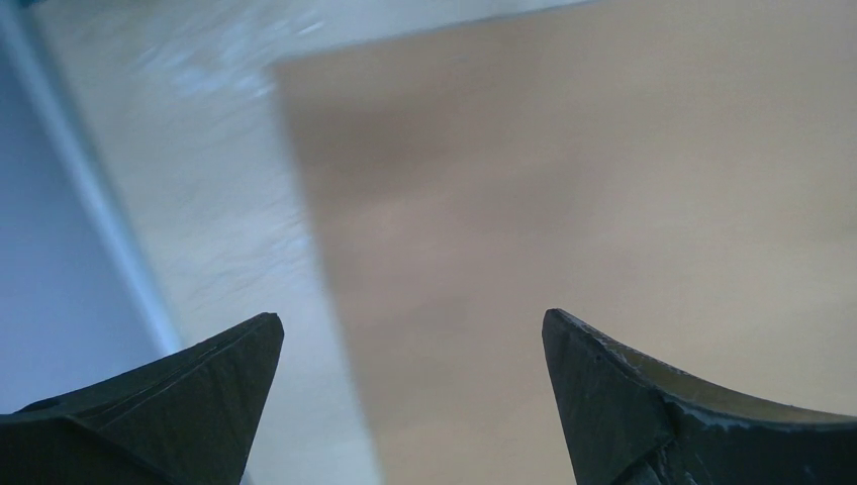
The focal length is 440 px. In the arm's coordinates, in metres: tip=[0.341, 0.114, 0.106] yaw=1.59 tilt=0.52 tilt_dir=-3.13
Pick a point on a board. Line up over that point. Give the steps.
Board: at (606, 183)
Going straight down, the gripper lands at: (419, 238)
Offset right in the picture ~ 0.101 m
Offset up in the picture ~ 0.031 m
Picture right, in the arm's axes = (cos(yaw), sin(yaw)) = (cos(1.59), sin(1.59)) = (-0.019, 1.000)
Picture up, in the arm's axes = (-sin(yaw), cos(yaw)) = (-1.000, -0.019)
Move = offset right * picture right + offset up * picture up = 0.101 * (-0.019, 1.000) + 0.031 * (-1.000, -0.019) = (-0.033, 0.100) m
Goal = tip + move = (0.341, 0.114) + (-0.033, 0.100) = (0.308, 0.214) m
Length of the move = sqrt((-0.033)**2 + 0.100**2) = 0.105 m
Already lined up (within 0.02 m)? 0.105 >= 0.02, so no
